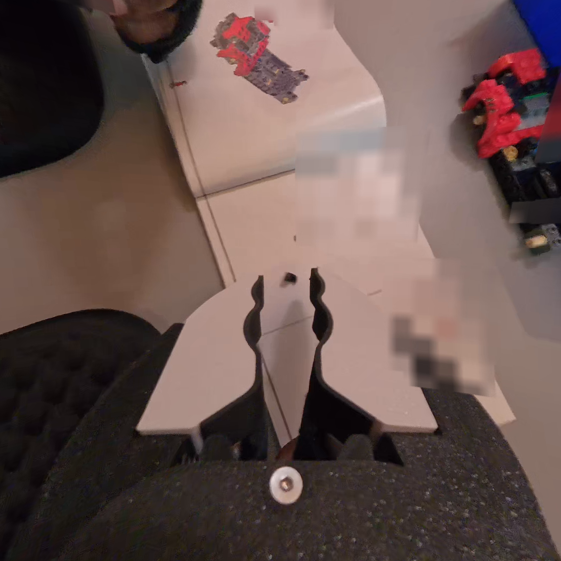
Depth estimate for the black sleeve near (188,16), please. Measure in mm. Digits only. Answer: 158
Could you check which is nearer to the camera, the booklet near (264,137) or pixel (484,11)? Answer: booklet near (264,137)
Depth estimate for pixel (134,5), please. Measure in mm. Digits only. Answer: 138
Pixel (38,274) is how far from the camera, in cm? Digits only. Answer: 16.5
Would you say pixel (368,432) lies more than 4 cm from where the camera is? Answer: yes
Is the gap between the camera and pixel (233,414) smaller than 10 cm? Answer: yes
